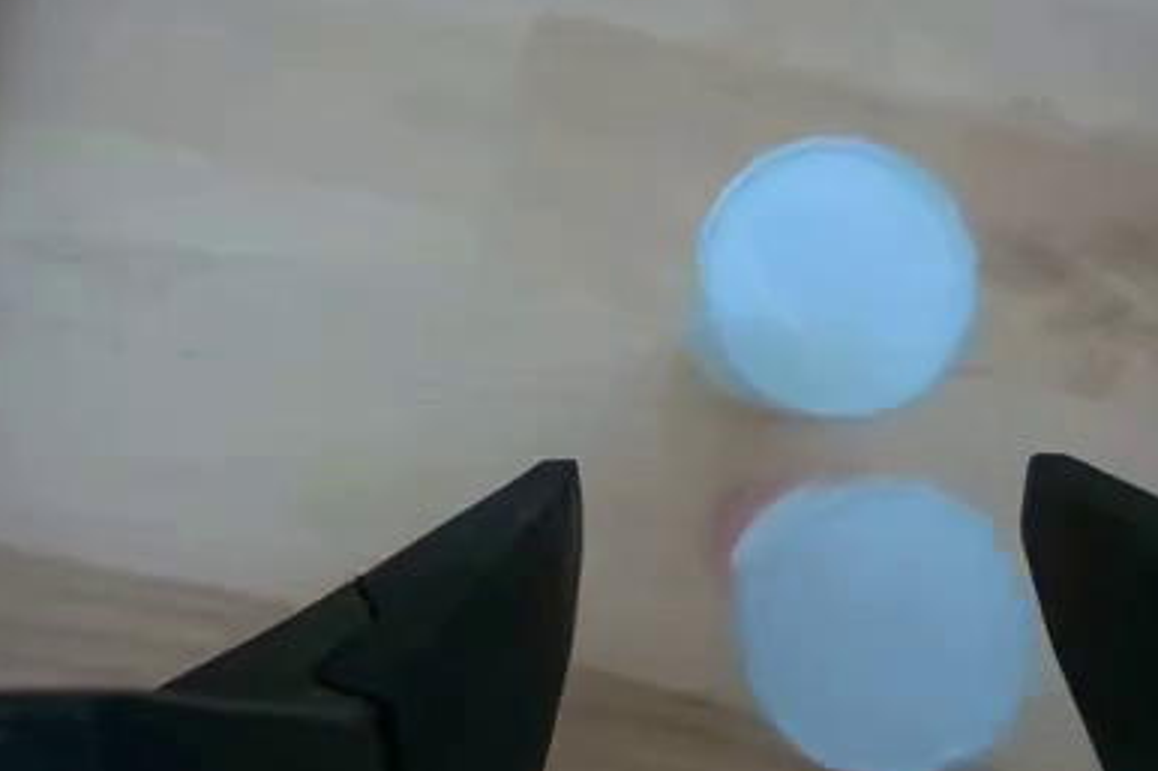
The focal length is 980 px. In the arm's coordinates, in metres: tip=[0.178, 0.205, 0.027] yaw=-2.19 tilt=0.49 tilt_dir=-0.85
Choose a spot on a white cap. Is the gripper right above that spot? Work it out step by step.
White cap: at (889, 622)
Where the gripper would land: (803, 503)
Offset right in the image ≈ 0.003 m
Offset up in the image ≈ -0.010 m
Image right, in the arm's axes = (cos(yaw), sin(yaw)) = (cos(-2.19), sin(-2.19)) = (-0.580, -0.814)
Image up, in the arm's axes = (-sin(yaw), cos(yaw)) = (0.814, -0.580)
Move = offset right × image right + offset up × image up = 0.003 × (-0.580, -0.814) + (-0.010) × (0.814, -0.580) = (-0.010, 0.003) m
Goal = tip + move = (0.178, 0.205) + (-0.010, 0.003) = (0.168, 0.208) m
Distance to move = √((-0.010)² + 0.003²) = 0.010 m
Lined up (within 0.02 m)? 0.010 < 0.02, so yes
